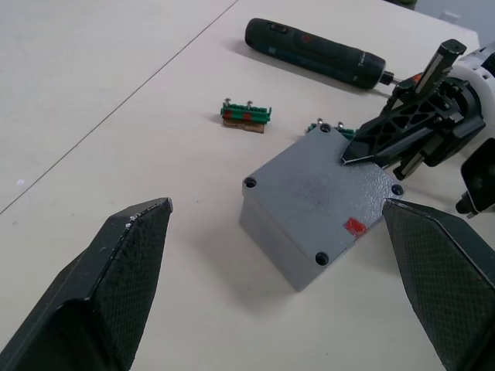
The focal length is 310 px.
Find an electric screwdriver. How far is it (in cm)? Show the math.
Pixel: (314, 53)
Edges: (245, 30), (381, 76)
Apparent size = √((381 - 245)² + (76 - 30)²) = 144 px
Physical size ≈ 17.2 cm
Depth = focal length × physical size / apparent size = 310 × 17.2 / 144 = 37.0 cm
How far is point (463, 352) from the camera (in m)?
0.063
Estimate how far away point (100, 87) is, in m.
0.310
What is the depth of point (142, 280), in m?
0.076
